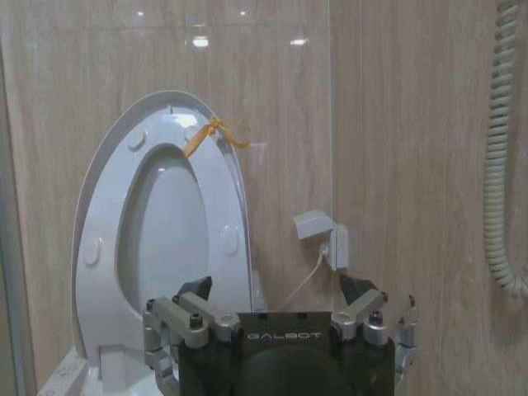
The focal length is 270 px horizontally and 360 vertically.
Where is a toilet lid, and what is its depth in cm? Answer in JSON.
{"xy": [162, 223], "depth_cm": 63.3}
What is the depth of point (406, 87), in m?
0.51
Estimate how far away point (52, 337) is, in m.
0.91
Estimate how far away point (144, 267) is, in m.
0.63
